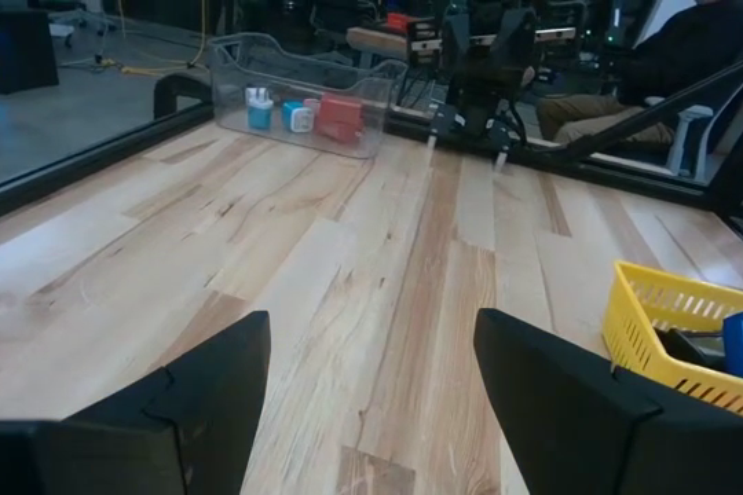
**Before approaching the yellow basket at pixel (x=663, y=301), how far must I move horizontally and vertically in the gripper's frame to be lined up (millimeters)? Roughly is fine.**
Right 236 millimetres; down 94 millimetres.

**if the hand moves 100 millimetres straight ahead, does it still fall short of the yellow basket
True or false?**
True.

